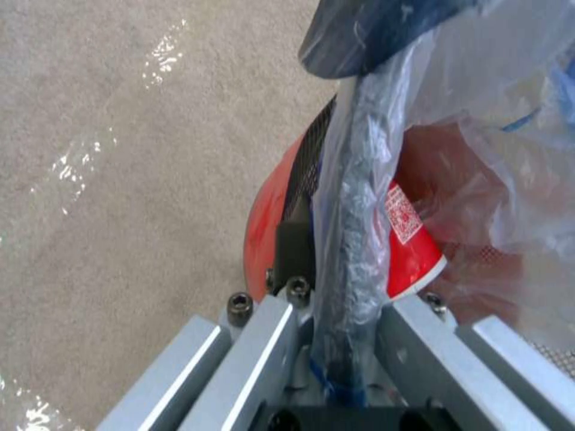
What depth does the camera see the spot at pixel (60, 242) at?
Close to 0.343 m.

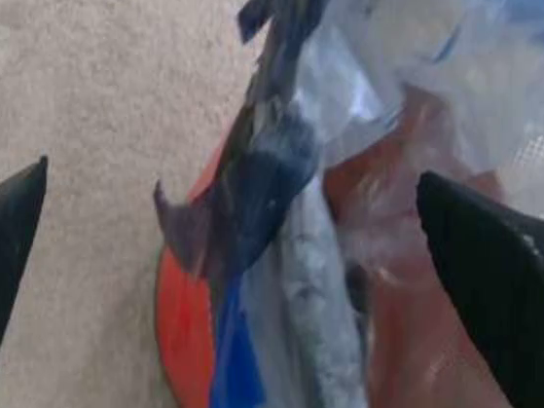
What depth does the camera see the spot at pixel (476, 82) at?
Close to 0.257 m.

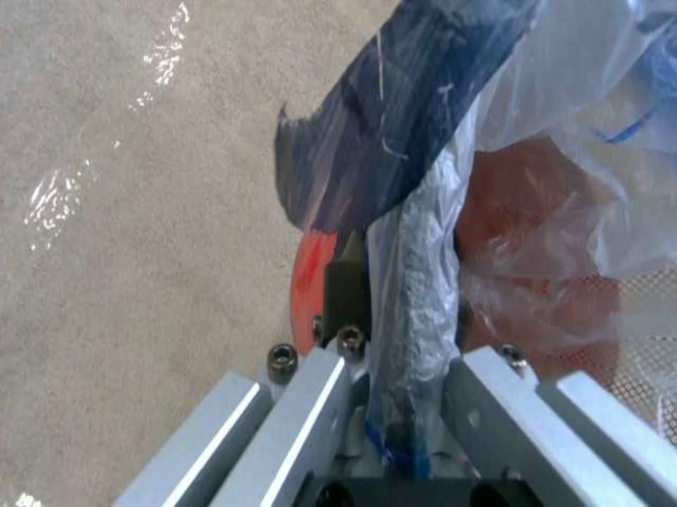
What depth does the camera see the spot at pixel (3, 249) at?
Close to 0.339 m.

